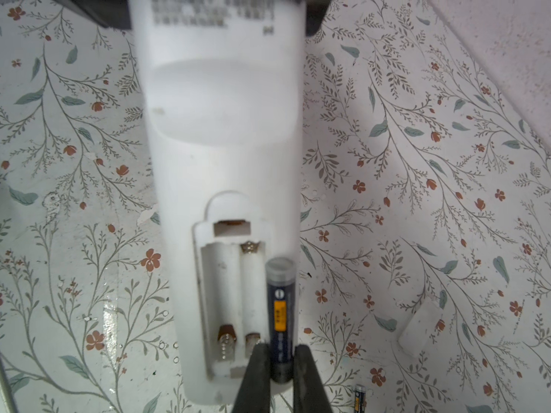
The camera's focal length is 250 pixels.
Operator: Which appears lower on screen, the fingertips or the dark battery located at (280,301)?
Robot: the fingertips
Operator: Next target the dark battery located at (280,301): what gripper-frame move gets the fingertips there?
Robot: 0.0 cm right / 2.7 cm up / 0.1 cm forward
